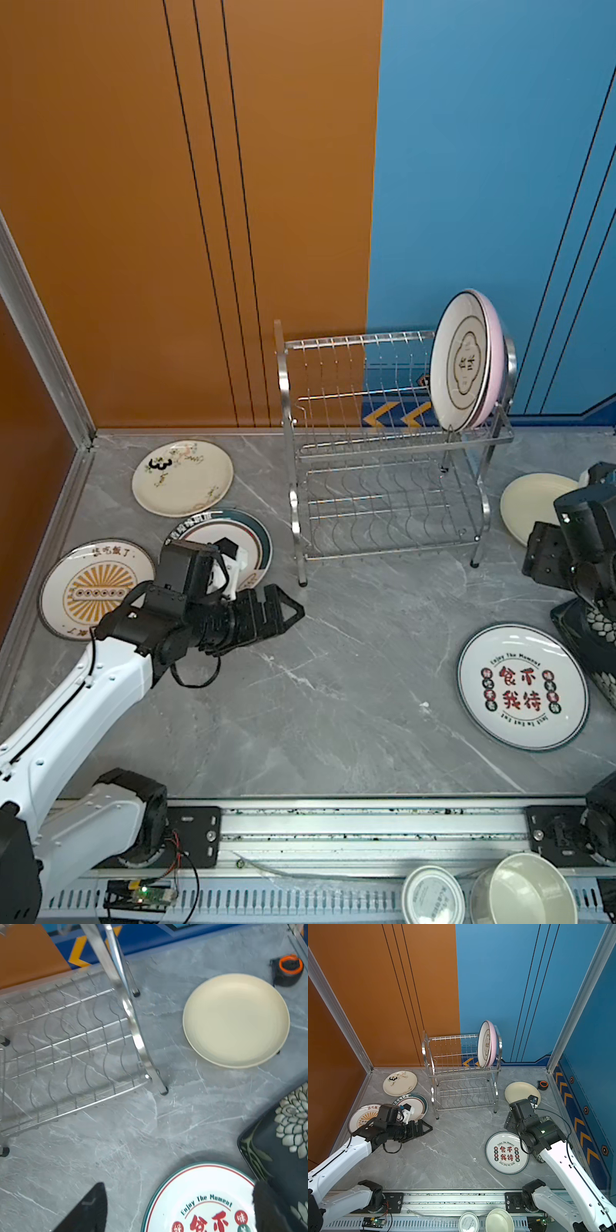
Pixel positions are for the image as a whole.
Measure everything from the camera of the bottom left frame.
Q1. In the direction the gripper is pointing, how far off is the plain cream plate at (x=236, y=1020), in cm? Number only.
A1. 35.8

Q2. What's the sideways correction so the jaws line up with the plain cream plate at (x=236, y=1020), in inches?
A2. 4.6 right

